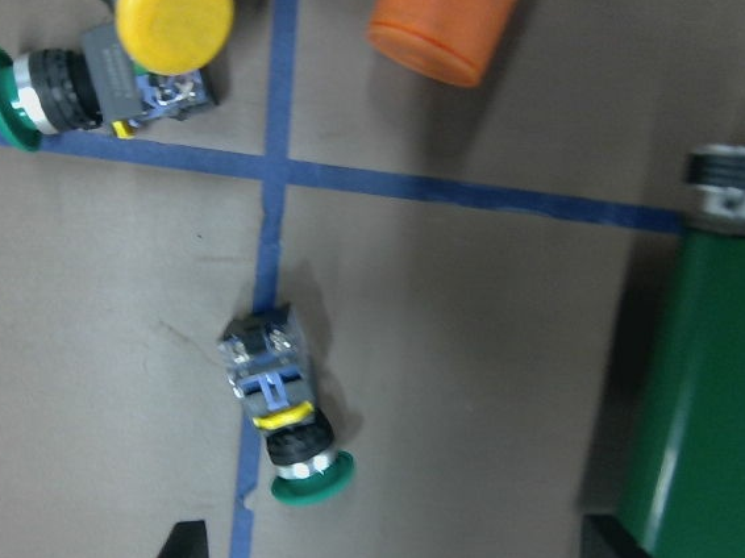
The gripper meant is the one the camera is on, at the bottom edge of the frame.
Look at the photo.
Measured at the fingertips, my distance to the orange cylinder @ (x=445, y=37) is 6.3 inches.
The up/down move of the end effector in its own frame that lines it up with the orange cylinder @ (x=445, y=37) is 5.7 inches up.
